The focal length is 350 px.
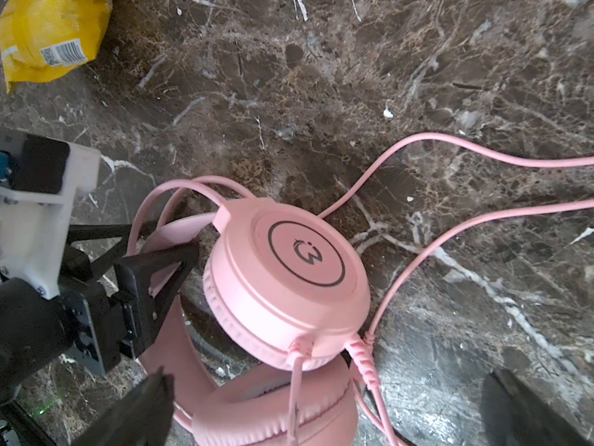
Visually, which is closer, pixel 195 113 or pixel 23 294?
pixel 23 294

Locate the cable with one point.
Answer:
[530, 161]

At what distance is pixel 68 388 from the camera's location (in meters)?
0.438

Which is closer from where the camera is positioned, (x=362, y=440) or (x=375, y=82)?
(x=375, y=82)

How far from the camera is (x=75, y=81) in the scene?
37.2cm

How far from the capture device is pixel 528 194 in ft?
0.642

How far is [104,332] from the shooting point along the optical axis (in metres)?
0.250

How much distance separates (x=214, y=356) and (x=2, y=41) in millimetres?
322

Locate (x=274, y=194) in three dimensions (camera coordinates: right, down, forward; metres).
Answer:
(-0.016, -0.022, 0.278)

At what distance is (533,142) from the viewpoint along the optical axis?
19.1 cm

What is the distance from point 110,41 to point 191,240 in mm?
203

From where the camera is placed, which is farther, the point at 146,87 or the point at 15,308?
the point at 146,87

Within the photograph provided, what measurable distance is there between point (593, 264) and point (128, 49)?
402 millimetres

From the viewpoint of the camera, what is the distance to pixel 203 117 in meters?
0.301

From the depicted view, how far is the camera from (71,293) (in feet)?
0.786

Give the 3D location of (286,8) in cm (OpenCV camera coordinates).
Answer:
(-0.7, -15.3, 25.2)

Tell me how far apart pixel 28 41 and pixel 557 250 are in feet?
1.406

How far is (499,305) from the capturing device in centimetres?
21.2
